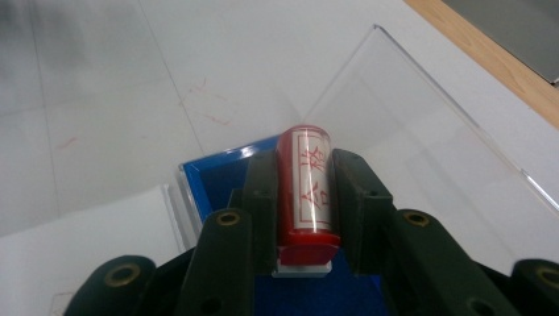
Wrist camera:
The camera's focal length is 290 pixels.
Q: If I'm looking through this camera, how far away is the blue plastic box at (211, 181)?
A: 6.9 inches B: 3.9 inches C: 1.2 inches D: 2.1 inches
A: A: 6.9 inches
